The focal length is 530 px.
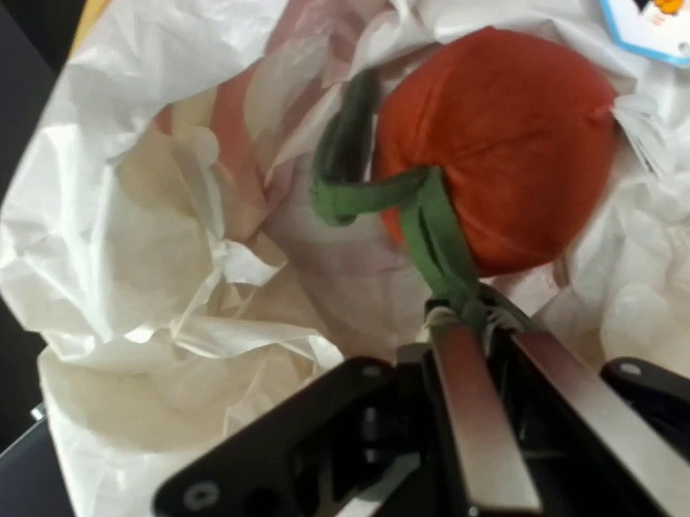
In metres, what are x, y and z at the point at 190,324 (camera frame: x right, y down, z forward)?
(-0.066, 0.028, 0.230)

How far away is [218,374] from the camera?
0.888 ft

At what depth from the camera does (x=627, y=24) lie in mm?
141

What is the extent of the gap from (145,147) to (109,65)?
0.105 ft

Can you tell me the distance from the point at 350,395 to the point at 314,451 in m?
0.017

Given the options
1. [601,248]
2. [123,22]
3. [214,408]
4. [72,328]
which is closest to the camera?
[601,248]

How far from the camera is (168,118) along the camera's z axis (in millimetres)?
214

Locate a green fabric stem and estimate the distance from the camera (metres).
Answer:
(434, 236), 0.146 metres

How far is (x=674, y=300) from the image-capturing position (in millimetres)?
155

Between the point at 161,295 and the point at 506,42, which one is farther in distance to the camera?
the point at 161,295

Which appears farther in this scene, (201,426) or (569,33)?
(201,426)

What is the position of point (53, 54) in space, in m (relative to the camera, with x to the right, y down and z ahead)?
(-0.278, -0.196, 0.519)

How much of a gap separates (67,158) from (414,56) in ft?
0.433

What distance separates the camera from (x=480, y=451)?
0.085 metres

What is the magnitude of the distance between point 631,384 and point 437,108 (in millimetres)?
88

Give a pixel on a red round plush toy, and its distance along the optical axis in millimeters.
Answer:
[504, 143], 148 millimeters

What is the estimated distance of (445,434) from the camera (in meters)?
0.091

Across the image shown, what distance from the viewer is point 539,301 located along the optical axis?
0.184m

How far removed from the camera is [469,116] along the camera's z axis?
0.150 meters
